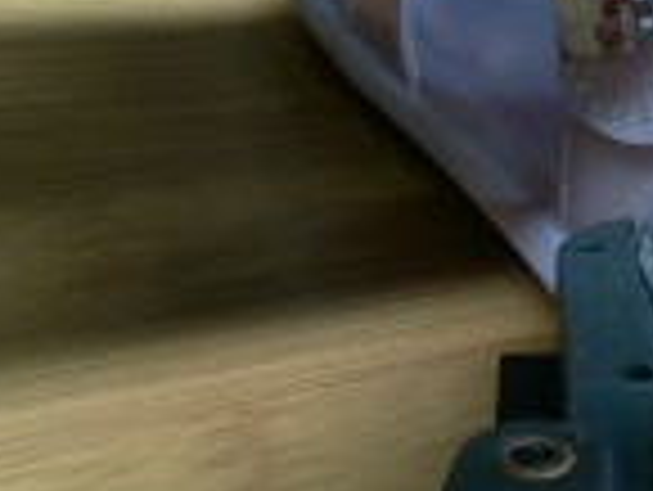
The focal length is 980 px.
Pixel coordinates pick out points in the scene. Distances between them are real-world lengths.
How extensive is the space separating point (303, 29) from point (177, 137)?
0.04 metres

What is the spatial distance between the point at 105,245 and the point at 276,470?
43 mm

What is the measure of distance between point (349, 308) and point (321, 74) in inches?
2.12

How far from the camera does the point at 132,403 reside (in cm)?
12.2

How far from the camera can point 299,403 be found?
12.2cm

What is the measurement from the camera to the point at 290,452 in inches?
4.62

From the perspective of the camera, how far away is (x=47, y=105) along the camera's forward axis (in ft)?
0.53

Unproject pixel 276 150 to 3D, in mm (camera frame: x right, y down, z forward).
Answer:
(-7, -15, 157)

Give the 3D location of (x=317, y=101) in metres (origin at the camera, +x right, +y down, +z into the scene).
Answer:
(-0.001, -0.024, 0.167)

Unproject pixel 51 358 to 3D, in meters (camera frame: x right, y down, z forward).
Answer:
(-0.031, 0.013, 0.127)

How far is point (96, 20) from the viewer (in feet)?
0.59

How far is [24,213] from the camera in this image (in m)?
0.14

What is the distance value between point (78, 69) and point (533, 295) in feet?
0.27

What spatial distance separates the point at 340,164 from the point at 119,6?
0.176 ft

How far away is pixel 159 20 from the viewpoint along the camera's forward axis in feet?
0.59

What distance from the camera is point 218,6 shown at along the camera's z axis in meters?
0.18

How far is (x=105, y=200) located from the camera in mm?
147
